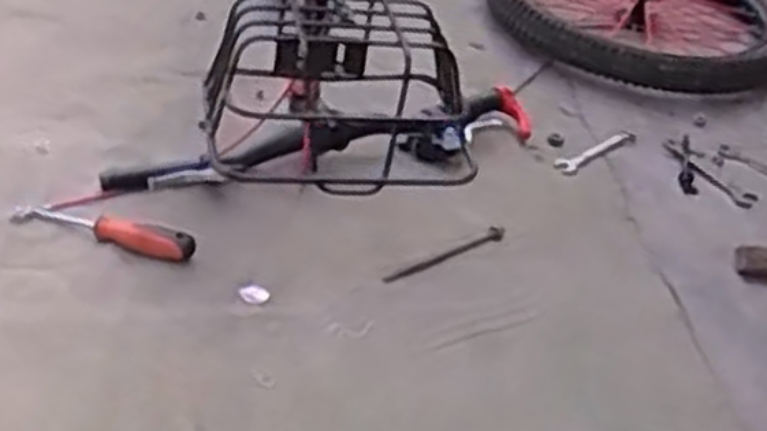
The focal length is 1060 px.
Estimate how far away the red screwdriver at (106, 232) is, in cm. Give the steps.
Edge pixels: (15, 210), (194, 250)
Physical size across the view ≈ 19.2 cm
Apparent size = √((194 - 15)² + (250 - 210)²) = 183 px
Depth = focal length × physical size / apparent size = 1060 × 19.2 / 183 = 111.2 cm
